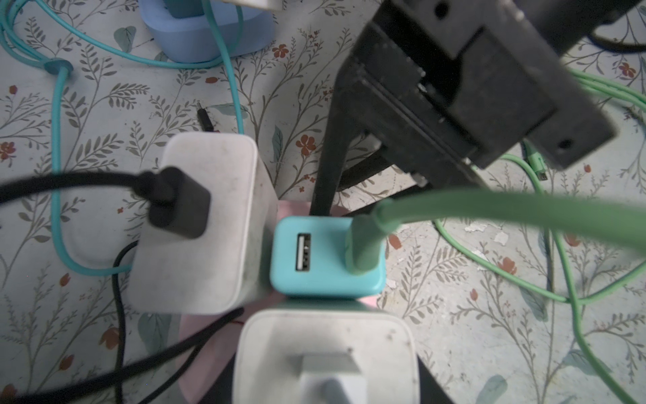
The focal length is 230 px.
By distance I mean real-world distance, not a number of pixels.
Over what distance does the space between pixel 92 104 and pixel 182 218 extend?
200 millimetres

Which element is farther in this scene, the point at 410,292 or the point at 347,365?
the point at 410,292

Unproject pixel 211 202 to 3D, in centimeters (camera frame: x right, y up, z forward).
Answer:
(-3.6, 0.0, 7.2)

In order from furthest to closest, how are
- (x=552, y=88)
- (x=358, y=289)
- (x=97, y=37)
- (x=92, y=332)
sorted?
1. (x=97, y=37)
2. (x=92, y=332)
3. (x=358, y=289)
4. (x=552, y=88)

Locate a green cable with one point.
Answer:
(490, 206)

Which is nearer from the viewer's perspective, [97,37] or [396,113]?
[396,113]

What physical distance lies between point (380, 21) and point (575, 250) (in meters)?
0.213

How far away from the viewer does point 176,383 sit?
13.0 cm

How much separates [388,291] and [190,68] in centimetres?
22.6

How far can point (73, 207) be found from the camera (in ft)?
0.507

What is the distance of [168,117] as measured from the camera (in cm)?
17.8

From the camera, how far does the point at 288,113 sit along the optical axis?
185mm

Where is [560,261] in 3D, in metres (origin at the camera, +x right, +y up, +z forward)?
(0.169, -0.040, 0.162)

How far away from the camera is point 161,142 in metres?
0.172

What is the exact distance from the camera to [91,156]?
16.6cm

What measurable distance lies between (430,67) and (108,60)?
0.257 metres

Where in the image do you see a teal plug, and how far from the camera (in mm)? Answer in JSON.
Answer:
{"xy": [326, 258], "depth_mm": 78}

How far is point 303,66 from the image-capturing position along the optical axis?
0.652 feet

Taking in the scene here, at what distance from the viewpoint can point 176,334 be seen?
0.137m
